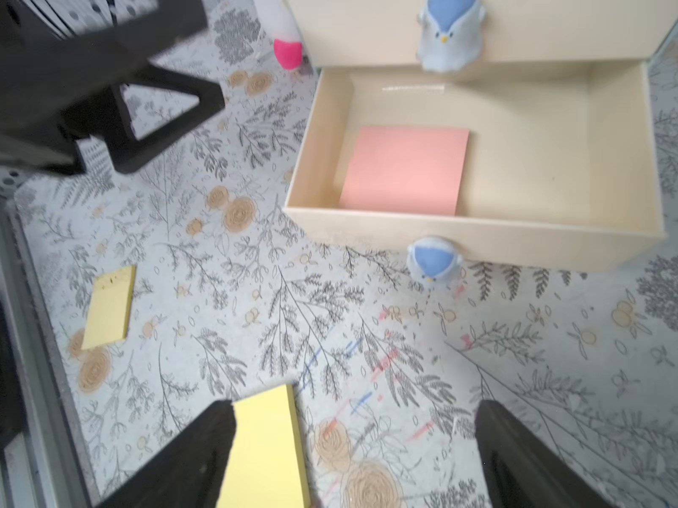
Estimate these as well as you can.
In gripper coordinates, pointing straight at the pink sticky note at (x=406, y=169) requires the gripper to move up.
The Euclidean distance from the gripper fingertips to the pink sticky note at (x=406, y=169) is 0.144m.
